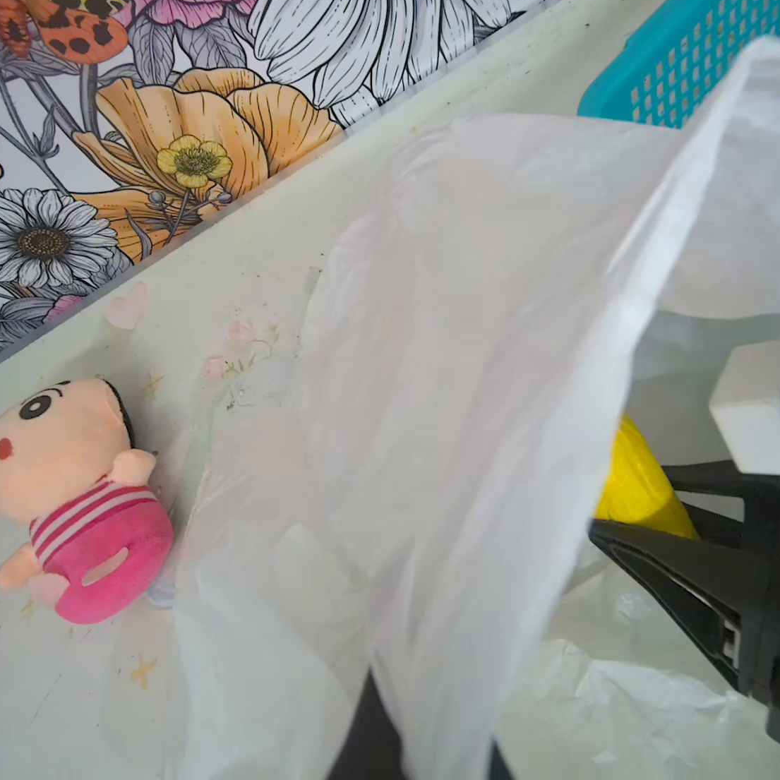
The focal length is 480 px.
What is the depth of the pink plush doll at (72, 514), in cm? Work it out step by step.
Physical span ~ 16.4 cm
Edge pixels: (27, 400), (112, 614)
Span in the image = sqrt((112 - 27)**2 + (614 - 400)**2) = 230 px
Depth = focal length * physical span / span in the image = 480 * 16.4 / 230 = 34.2 cm
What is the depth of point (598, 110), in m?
0.282
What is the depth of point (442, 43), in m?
0.467
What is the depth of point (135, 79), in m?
0.382
